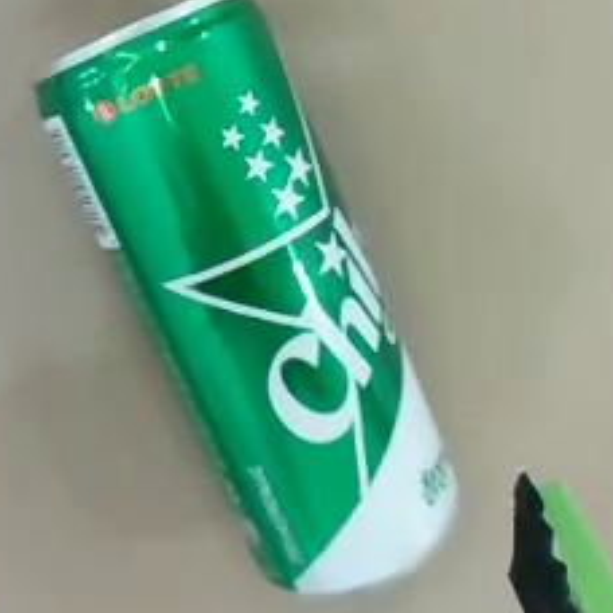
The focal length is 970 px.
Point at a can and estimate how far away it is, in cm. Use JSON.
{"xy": [248, 291], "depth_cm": 18.8}
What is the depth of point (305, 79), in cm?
23.0
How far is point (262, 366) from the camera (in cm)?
19.2
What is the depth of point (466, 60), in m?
0.231
